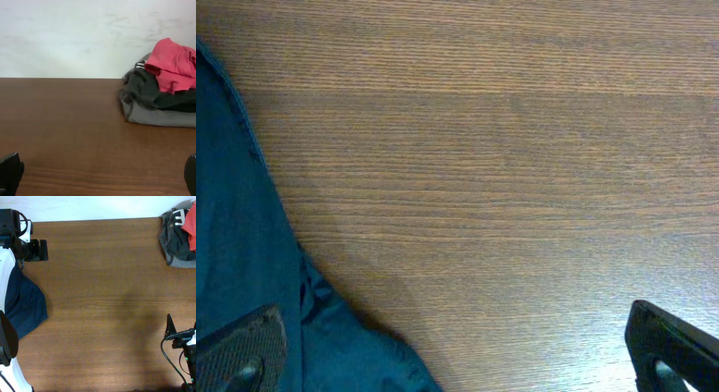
Is the folded grey garment at pixel (186, 117) leftwards compared to the claw?
A: Yes
B: No
B

how far forward must the claw go to be level with the folded grey garment at pixel (186, 117)
A: 25.4 cm
B: 41.0 cm
A

